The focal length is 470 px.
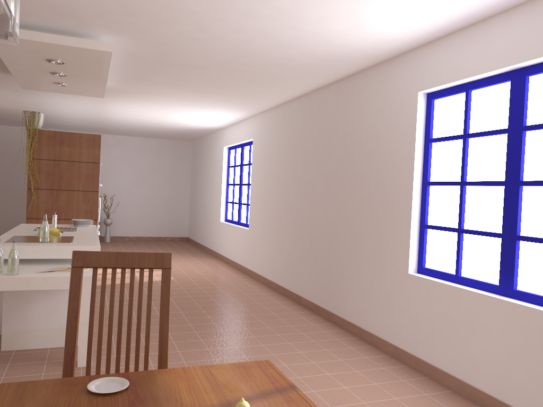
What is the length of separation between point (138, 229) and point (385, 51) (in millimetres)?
8812

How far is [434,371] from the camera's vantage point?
11.1 feet

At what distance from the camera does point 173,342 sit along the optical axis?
3956 millimetres

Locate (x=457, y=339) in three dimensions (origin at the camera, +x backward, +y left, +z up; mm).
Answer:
(-3207, -1271, -928)

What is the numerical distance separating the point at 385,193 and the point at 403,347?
1.28 metres

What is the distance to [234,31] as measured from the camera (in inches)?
140

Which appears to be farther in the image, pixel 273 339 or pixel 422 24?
pixel 273 339

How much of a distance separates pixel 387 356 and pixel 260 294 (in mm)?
2413

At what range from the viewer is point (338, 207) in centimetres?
480

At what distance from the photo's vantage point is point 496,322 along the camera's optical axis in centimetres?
291

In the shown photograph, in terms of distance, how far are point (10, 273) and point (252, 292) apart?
3316mm

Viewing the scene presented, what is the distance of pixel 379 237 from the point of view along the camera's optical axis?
4110 millimetres

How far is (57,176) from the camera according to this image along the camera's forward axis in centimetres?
640

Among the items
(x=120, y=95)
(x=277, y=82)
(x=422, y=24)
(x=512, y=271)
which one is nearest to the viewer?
(x=512, y=271)

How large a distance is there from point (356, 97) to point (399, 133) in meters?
0.83

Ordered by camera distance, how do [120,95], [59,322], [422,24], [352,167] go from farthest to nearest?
[120,95], [352,167], [59,322], [422,24]

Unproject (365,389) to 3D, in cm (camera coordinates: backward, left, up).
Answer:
(-316, -63, -125)

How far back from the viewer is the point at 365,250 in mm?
4303

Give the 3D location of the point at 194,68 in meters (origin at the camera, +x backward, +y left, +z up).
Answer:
(-4.67, 0.76, 1.35)

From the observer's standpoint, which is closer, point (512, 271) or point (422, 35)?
point (512, 271)

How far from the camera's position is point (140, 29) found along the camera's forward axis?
3.61 m

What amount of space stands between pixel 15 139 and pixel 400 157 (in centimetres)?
938

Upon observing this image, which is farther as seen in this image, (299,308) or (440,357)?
(299,308)
